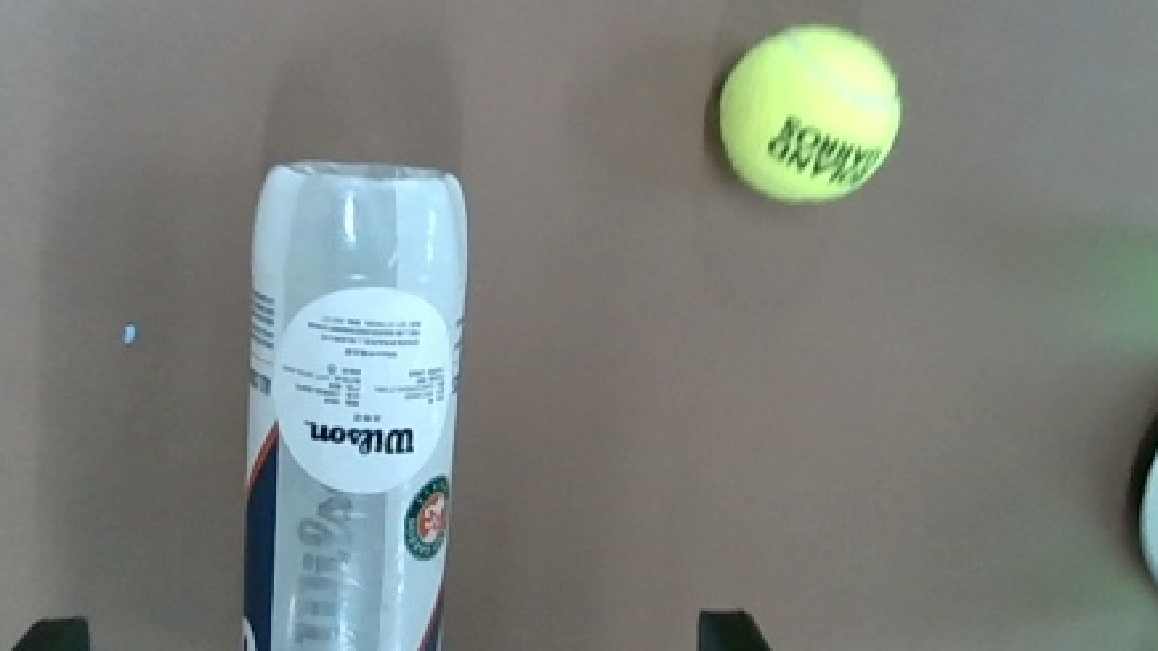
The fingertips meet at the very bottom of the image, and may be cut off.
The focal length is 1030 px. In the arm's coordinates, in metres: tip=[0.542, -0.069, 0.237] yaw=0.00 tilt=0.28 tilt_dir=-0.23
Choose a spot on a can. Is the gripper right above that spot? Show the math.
Can: at (359, 253)
Where the gripper would land: (275, 342)
Offset right in the image ~ 0.028 m
Offset up in the image ~ 0.030 m
Image right, in the arm's axes = (cos(yaw), sin(yaw)) = (cos(0.00), sin(0.00)) = (1.000, 0.000)
Image up, in the arm's axes = (-sin(yaw), cos(yaw)) = (0.000, 1.000)
Move = offset right * image right + offset up * image up = 0.028 * (1.000, 0.000) + 0.030 * (0.000, 1.000) = (0.028, 0.030) m
New position = tip + move = (0.542, -0.069) + (0.028, 0.030) = (0.570, -0.039) m
Length of the move = sqrt(0.028**2 + 0.030**2) = 0.041 m
Lined up (within 0.02 m)? 0.041 >= 0.02, so no
